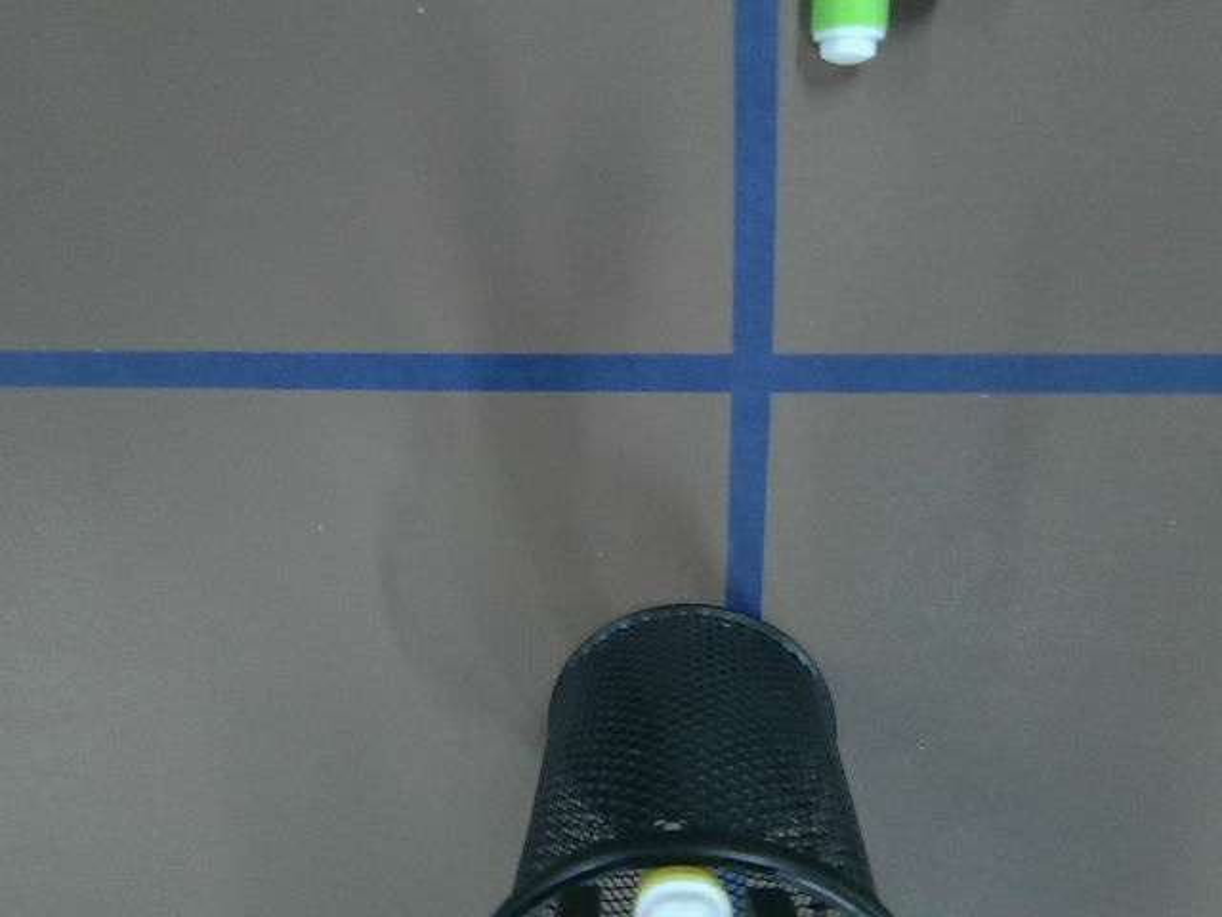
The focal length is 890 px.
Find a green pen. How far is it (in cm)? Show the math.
Location: (837, 29)
Endpoints: (812, 32), (884, 32)
Size in the image = 884 - 812 = 72 px
Real size ≈ 1.5 cm
Depth = focal length · real size / size in the image = 890 · 1.5 / 72 = 18.5 cm
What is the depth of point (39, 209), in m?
0.22
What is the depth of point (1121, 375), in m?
0.22
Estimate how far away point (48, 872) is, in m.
0.29
